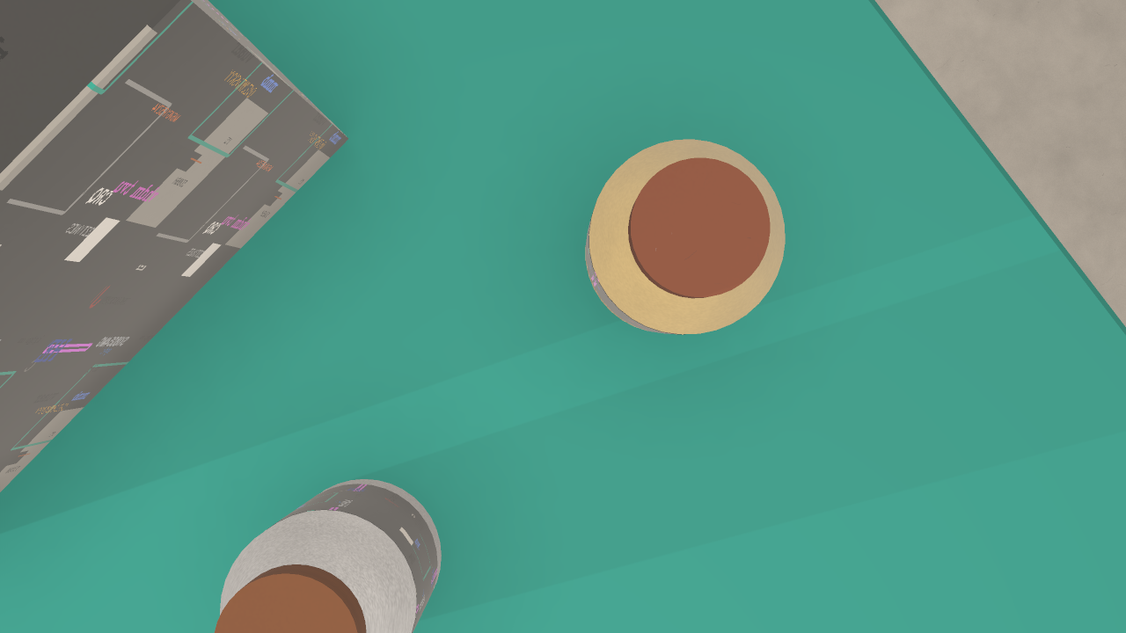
The image puts the bottle at (684, 238) at a depth of 35 cm.
Measured from the camera, point (281, 516) is 46 cm away.
The image puts point (347, 537) at a depth of 37 cm.
From the lens, point (166, 164) is about 33 cm away.
From the lens, point (187, 295) is about 46 cm away.
The vector from the bottle at (684, 238) to point (491, 122) has a length of 13 cm.
The actual distance between point (187, 295) and point (347, 537) is close to 12 cm.
